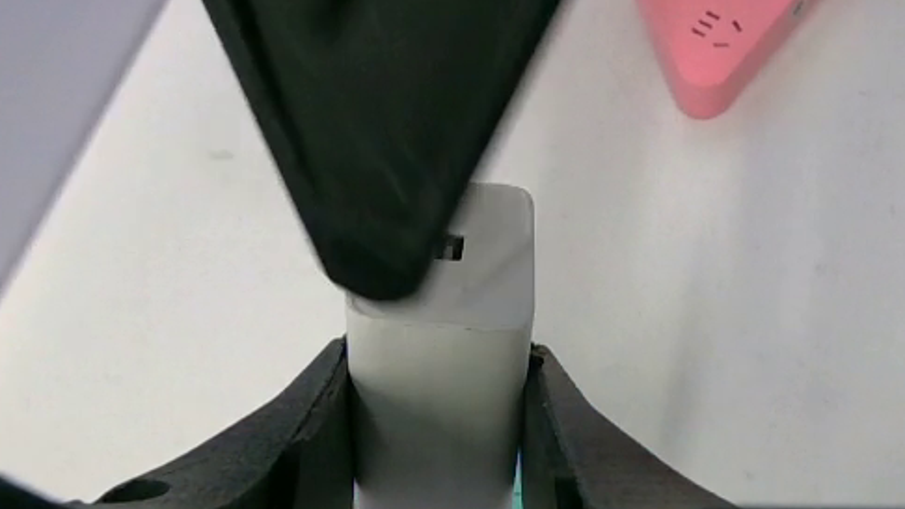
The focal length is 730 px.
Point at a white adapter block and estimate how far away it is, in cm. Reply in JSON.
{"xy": [438, 357], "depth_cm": 11.8}
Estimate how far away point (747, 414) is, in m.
0.315
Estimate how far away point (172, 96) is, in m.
0.602
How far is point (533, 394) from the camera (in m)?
0.116
